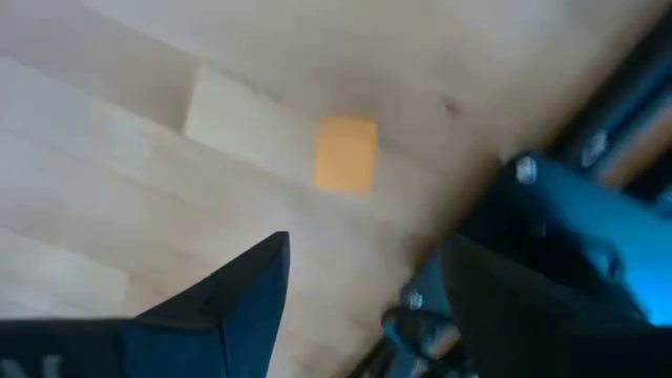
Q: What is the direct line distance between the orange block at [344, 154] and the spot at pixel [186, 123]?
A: 10.5 centimeters
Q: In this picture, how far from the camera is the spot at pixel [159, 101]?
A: 20.3 centimeters
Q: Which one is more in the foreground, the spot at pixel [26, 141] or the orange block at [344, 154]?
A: the orange block at [344, 154]
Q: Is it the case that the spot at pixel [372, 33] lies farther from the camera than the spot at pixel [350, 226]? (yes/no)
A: no
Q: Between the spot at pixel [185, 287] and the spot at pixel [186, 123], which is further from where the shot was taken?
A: the spot at pixel [185, 287]
